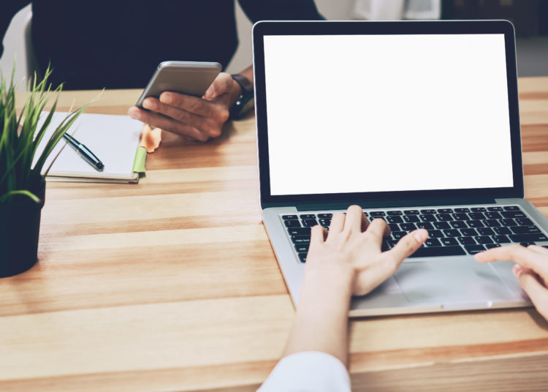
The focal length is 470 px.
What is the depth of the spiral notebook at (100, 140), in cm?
80.7
